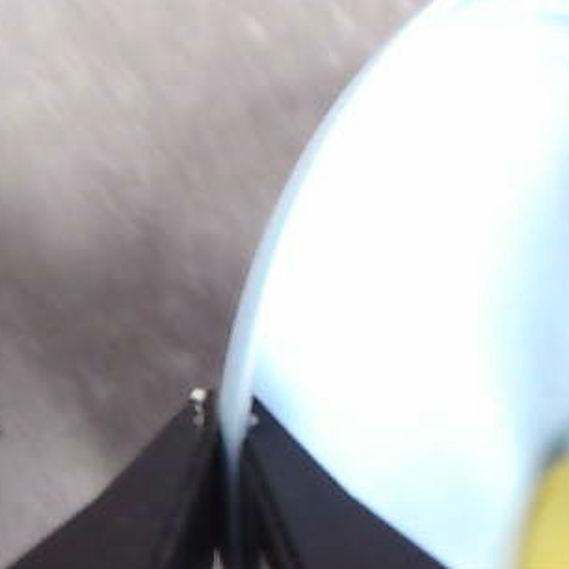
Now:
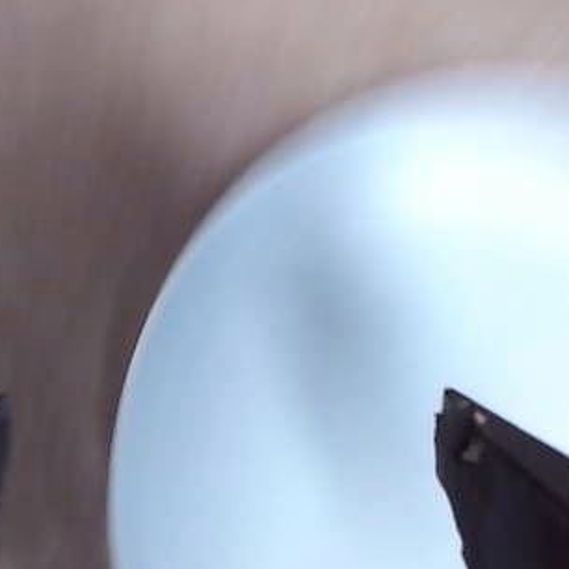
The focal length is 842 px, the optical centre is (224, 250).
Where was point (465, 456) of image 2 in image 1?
on the gripper
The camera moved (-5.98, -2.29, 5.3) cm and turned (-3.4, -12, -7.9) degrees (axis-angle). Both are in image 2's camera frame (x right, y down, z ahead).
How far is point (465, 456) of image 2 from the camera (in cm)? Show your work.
Match in image 1: it moves with the camera, so can't triangulate
Estimated depth ~ 11.8 cm
